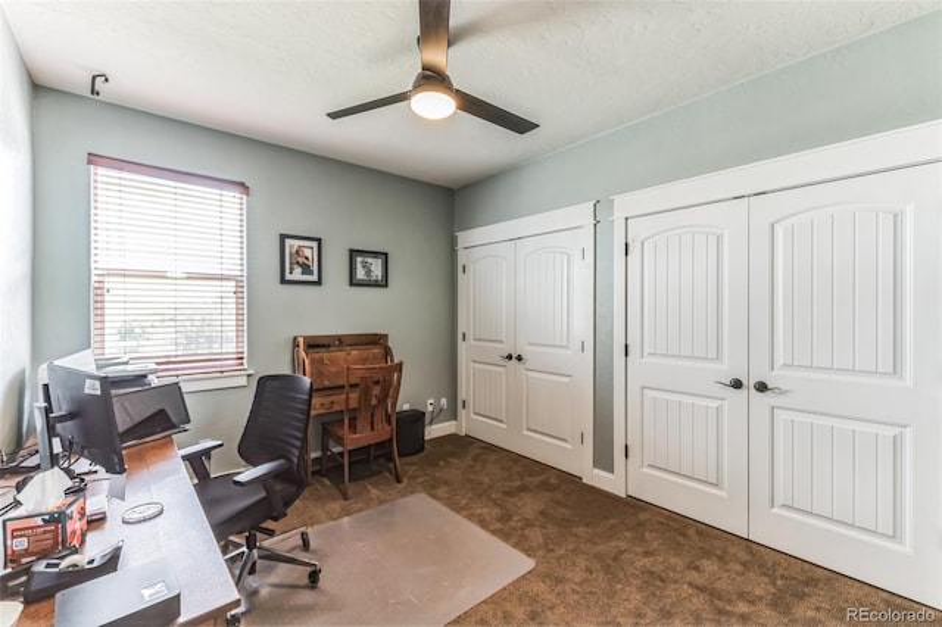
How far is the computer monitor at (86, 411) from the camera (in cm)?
139.7
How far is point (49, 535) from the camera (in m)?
1.009
